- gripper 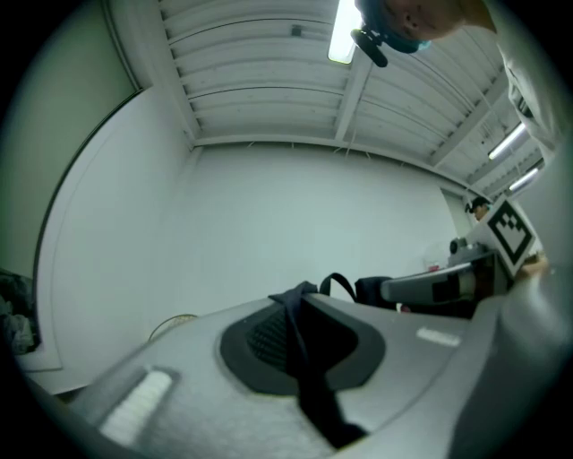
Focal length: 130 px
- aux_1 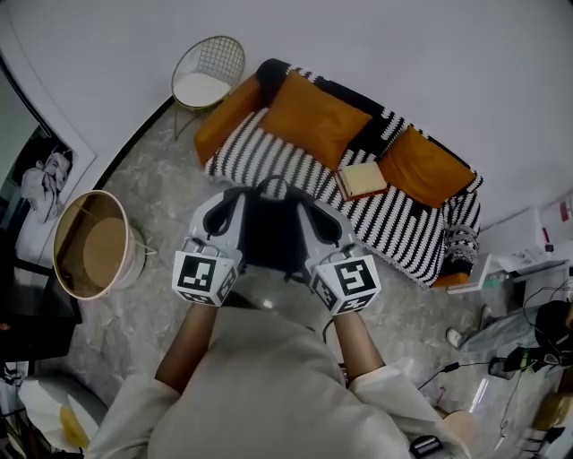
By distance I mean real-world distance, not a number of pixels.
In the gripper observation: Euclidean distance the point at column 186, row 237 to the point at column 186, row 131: 1.46 meters.
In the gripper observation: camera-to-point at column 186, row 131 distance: 1.33 meters.
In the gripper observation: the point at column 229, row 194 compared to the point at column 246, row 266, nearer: The point at column 246, row 266.
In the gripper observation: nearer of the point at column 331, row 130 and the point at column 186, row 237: The point at column 186, row 237.
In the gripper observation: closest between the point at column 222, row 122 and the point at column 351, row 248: The point at column 351, row 248.
